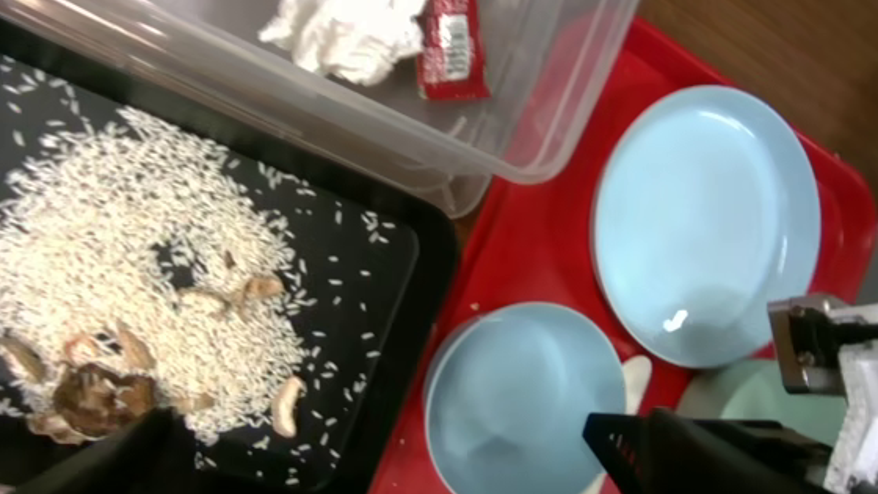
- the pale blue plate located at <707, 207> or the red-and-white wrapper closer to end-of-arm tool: The red-and-white wrapper.
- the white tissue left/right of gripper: Left.
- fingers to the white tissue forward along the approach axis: 8.1 inches.
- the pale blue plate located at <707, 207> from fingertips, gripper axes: 8.0 inches to the right, then 2.1 inches down, then 10.4 inches forward.
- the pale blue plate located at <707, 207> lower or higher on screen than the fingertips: Higher.
